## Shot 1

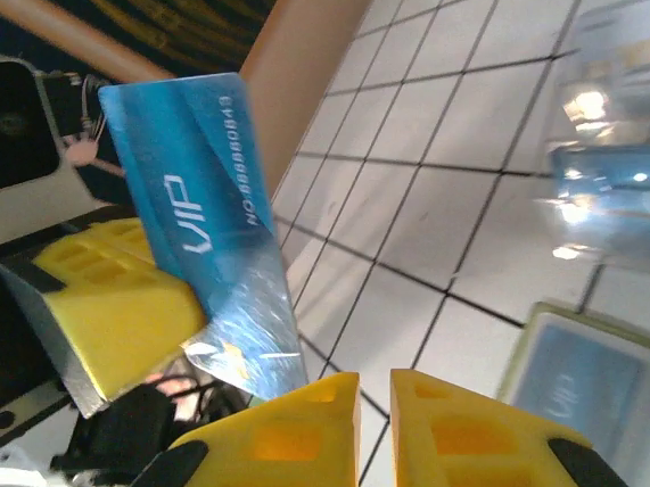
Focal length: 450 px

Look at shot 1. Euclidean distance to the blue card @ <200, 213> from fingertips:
0.057 metres
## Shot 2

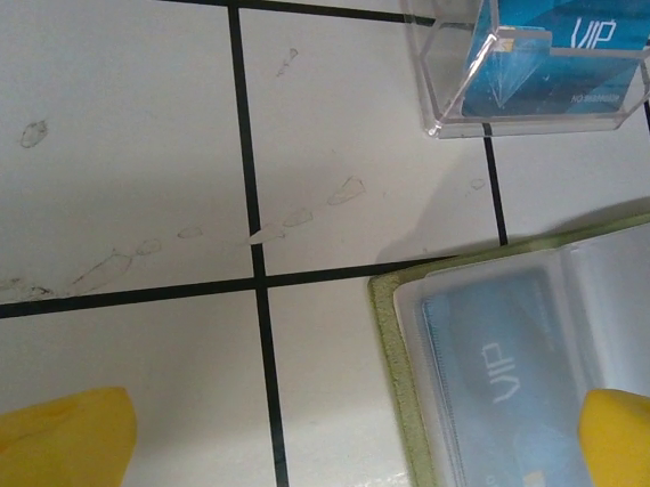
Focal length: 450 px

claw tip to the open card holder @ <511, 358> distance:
0.091 metres
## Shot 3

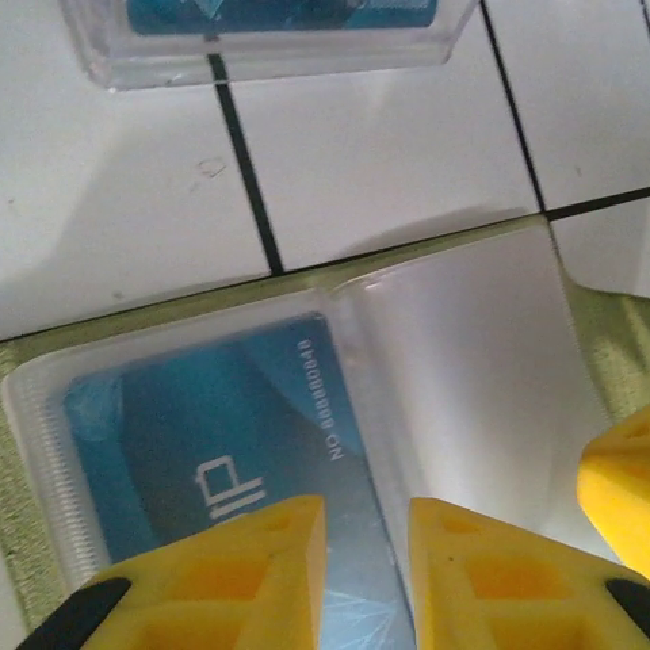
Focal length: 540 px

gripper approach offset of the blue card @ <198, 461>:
0.013 metres
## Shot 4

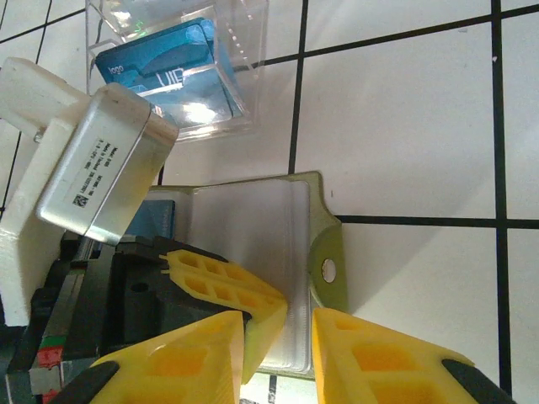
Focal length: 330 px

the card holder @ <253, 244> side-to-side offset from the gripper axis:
left: 0.011 metres
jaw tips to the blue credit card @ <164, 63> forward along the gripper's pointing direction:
0.145 metres
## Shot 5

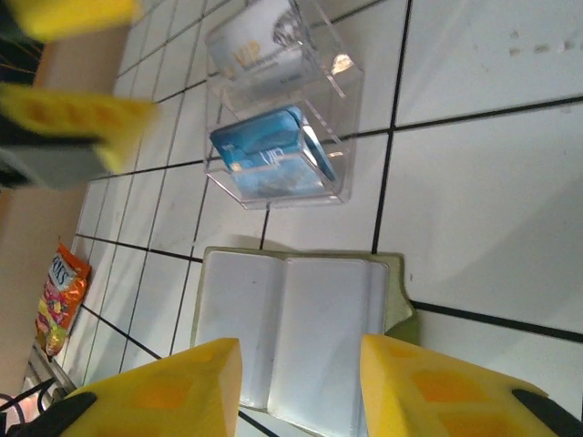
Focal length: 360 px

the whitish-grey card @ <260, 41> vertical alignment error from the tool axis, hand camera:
up: 0.074 metres
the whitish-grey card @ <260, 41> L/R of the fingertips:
left
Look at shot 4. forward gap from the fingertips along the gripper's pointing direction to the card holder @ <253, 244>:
0.084 metres
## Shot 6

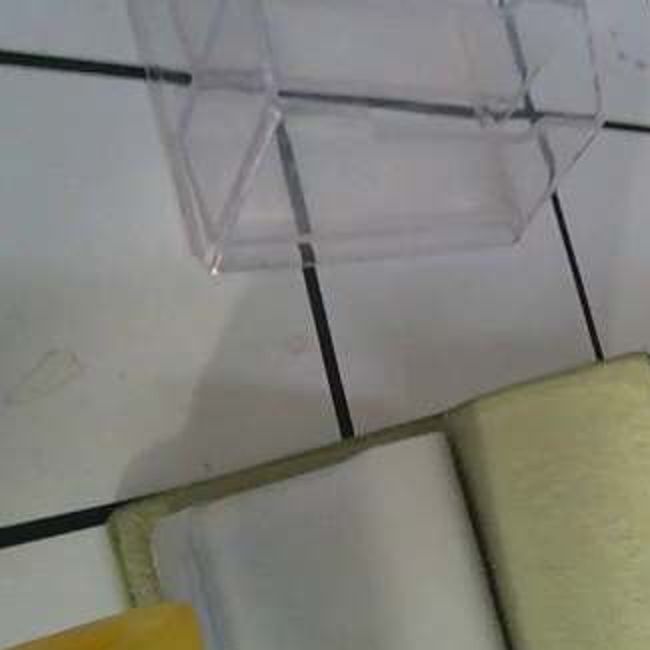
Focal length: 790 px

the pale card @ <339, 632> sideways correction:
left: 0.025 metres
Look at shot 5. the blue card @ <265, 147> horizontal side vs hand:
left
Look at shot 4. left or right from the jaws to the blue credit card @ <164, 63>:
left
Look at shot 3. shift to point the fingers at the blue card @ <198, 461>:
left: 0.033 metres, up: 0.002 metres
